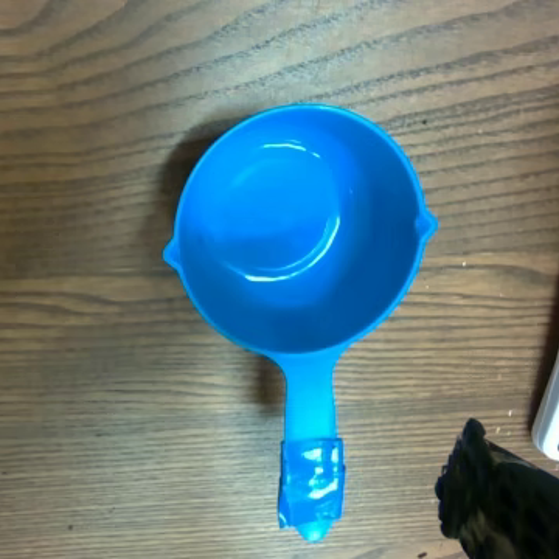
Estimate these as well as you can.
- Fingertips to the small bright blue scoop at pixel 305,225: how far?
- Roughly 13.6 centimeters.
